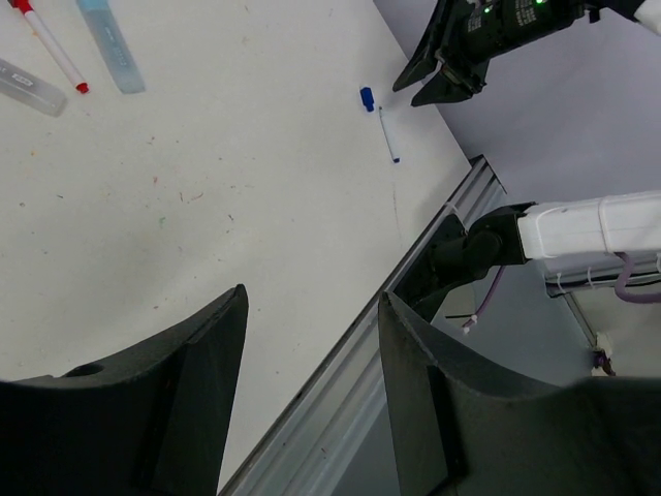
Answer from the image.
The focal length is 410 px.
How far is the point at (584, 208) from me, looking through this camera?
16.4 inches
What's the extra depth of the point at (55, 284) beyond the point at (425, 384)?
8.9 inches
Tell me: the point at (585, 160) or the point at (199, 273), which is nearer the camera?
the point at (199, 273)
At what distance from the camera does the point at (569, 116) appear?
25.2 inches
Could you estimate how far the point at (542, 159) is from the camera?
27.8 inches
